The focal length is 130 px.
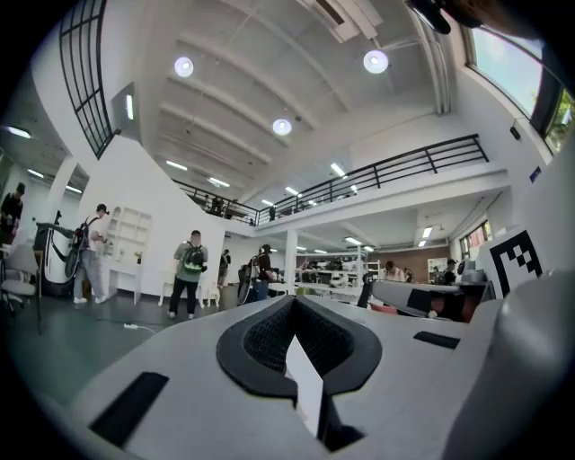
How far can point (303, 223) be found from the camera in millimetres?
3980

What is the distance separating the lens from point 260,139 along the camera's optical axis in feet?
17.362

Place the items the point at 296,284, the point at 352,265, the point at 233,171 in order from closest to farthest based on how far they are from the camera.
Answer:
1. the point at 352,265
2. the point at 296,284
3. the point at 233,171

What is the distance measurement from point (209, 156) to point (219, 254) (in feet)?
17.825

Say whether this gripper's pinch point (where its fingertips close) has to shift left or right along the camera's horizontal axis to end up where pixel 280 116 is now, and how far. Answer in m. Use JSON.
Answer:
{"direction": "left", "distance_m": 0.428}

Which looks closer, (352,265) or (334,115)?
(352,265)

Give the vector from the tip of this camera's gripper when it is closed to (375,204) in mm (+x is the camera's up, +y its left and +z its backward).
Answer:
(577, -1780, -2495)

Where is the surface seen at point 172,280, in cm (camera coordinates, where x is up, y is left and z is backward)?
(-112.9, 260.2, -228.1)

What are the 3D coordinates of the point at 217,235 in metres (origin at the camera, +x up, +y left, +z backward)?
(-0.194, 2.072, -3.527)

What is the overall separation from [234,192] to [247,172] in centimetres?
210.8

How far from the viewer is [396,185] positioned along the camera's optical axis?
2.299 meters

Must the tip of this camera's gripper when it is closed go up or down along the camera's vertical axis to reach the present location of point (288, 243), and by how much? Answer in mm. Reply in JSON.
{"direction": "down", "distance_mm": 391}

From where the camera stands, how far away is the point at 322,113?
13.066 feet

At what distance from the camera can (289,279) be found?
3817 mm

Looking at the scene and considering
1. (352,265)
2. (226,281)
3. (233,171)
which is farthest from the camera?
(233,171)

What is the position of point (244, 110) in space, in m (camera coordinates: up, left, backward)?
(4.236, 1.686, -3.818)

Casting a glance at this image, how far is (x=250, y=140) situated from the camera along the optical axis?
5309 mm

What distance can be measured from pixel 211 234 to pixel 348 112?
233.18 inches

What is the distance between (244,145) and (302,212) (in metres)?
4.306

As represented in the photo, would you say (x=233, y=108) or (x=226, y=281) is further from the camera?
(x=226, y=281)

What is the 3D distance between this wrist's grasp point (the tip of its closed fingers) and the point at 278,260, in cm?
890.6

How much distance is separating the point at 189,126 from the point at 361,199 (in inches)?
276.06

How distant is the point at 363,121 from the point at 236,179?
7.142 meters

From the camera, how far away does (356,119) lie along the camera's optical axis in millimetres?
3492

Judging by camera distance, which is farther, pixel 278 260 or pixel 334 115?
pixel 278 260

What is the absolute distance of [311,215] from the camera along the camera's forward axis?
3.733 m

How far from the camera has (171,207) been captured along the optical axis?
8.664 ft
